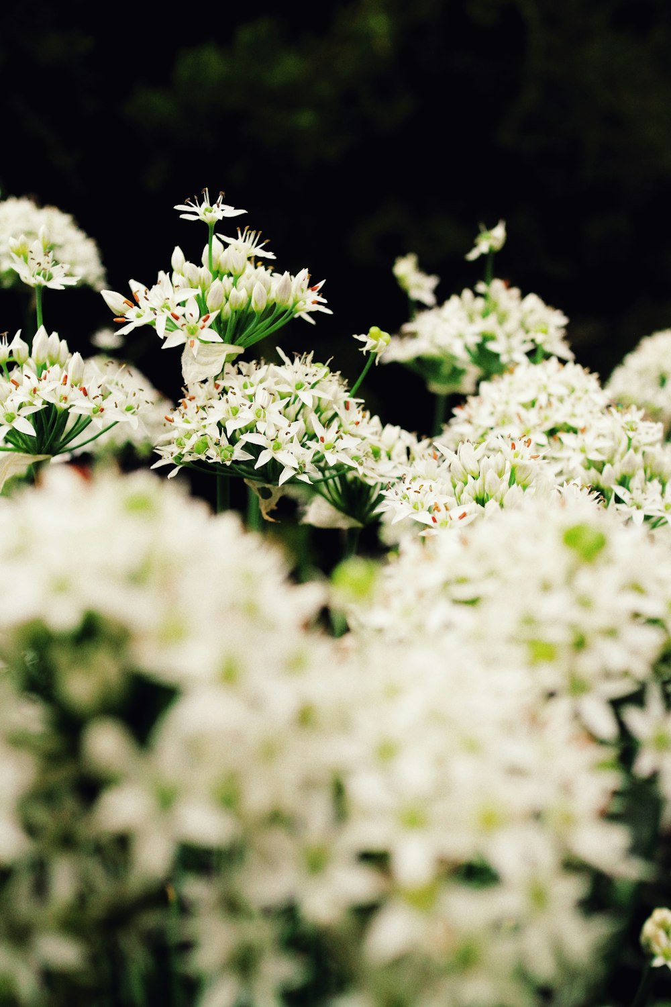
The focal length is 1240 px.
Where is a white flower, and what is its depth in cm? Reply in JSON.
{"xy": [207, 209], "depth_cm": 24.6}
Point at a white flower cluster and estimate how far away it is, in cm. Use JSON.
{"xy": [287, 432], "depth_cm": 23.3}
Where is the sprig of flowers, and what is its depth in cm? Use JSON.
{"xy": [217, 297], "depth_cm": 23.0}
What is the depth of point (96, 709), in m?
0.15
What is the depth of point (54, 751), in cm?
14.8
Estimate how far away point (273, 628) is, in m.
0.15
